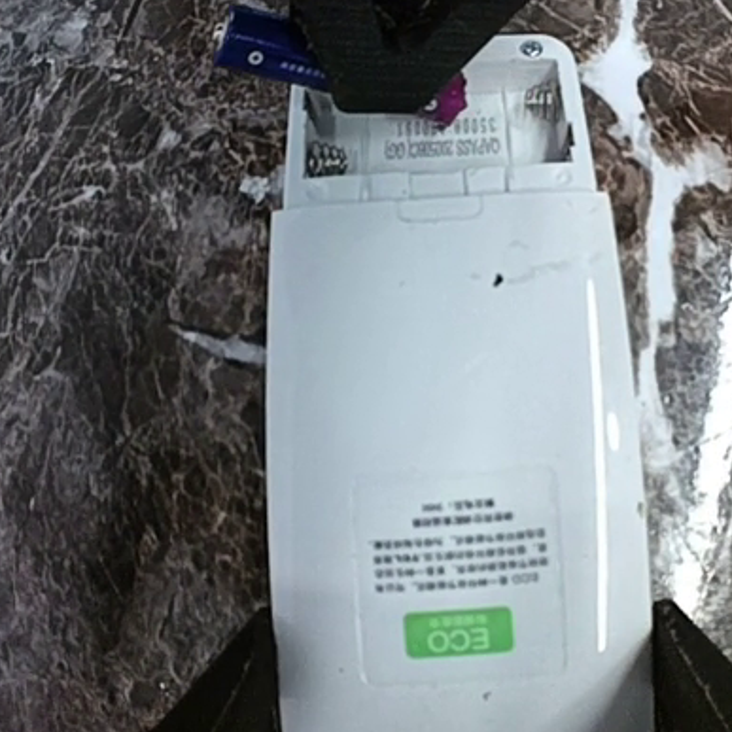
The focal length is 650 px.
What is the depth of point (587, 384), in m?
0.091
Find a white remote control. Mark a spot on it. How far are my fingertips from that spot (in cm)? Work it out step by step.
Where the fingertips would meet: at (470, 639), depth ≈ 9.2 cm
White remote control: at (453, 464), depth ≈ 8.8 cm
Ahead = object depth − fingertip depth = 8.8 − 9.2 = -0.4 cm
Right of the fingertips ≈ -0.3 cm
Down from the fingertips ≈ -3.1 cm
Total distance = √(ahead² + right² + down²) = √((-0.4)² + (-0.3)² + (-3.1)²) = 3.1 cm
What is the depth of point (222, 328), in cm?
11.2
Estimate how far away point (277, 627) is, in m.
0.082
